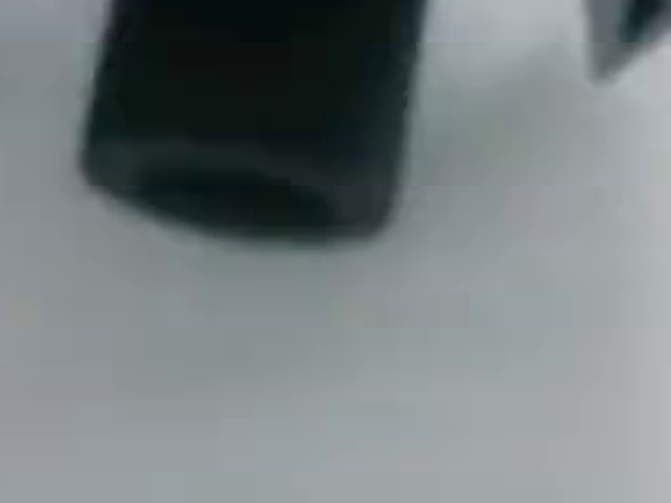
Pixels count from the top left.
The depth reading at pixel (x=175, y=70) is 10.3 centimetres.
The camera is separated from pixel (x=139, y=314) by 14.4 centimetres.
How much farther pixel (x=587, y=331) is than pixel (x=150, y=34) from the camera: 3.0 centimetres.
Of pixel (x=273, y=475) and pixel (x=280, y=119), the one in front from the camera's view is pixel (x=280, y=119).
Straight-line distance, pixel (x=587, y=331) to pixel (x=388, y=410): 2.9 centimetres.
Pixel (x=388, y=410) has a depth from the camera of 14.1 centimetres.
